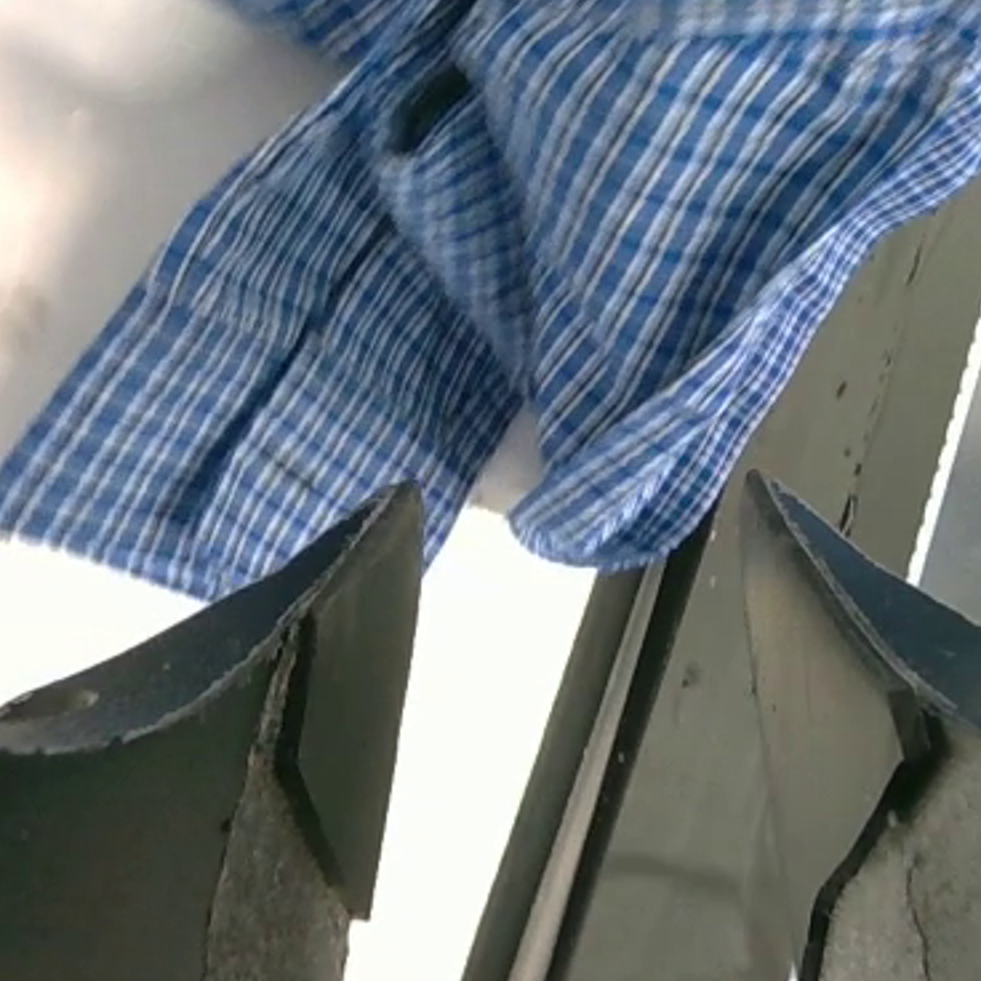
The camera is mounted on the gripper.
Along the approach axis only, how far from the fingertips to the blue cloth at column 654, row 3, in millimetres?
approx. 56 mm

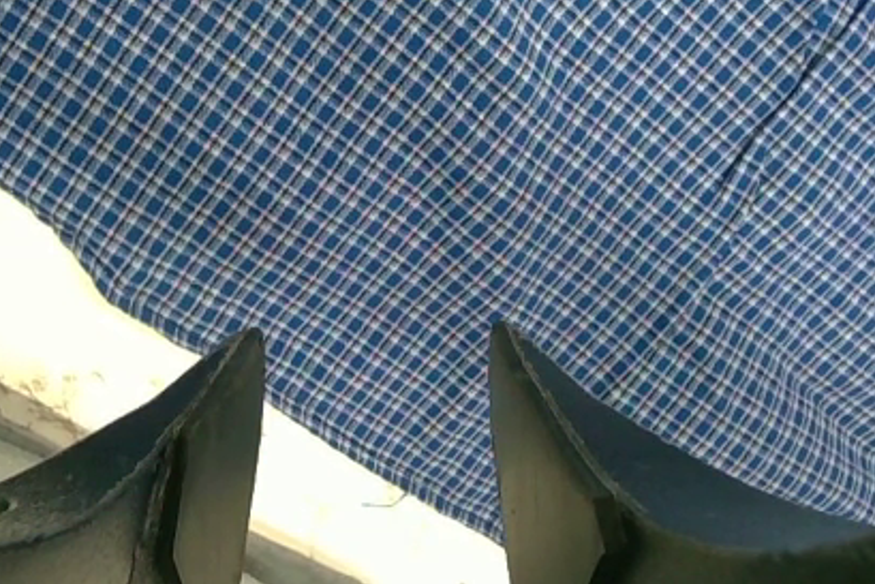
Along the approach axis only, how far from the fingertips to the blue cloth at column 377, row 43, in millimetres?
approx. 89 mm

